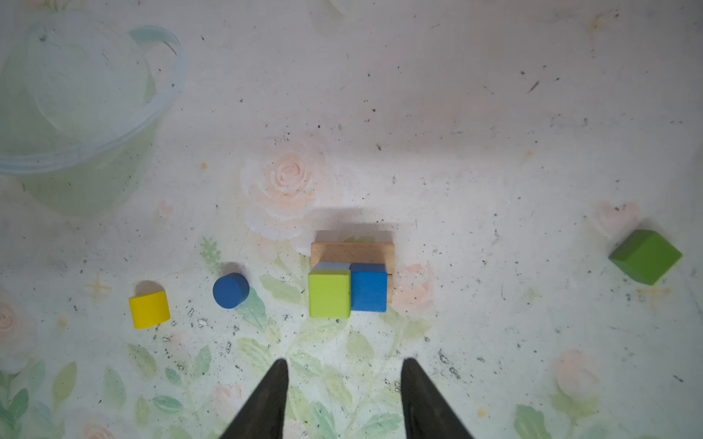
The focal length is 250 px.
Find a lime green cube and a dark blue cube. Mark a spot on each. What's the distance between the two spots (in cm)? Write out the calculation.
Lime green cube: at (328, 293), depth ≈ 17.9 cm
Dark blue cube: at (368, 287), depth ≈ 19.0 cm
Gap across the image ≈ 2.9 cm
Depth gap = 19.0 − 17.9 = 1.1 cm
Total distance = √(gap across the image² + depth gap²) = √(2.9² + 1.1²) = 3.1 cm
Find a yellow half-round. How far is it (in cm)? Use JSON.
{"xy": [148, 309], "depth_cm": 24.9}
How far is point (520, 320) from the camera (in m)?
0.22
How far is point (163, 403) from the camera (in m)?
0.27
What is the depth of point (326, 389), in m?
0.25
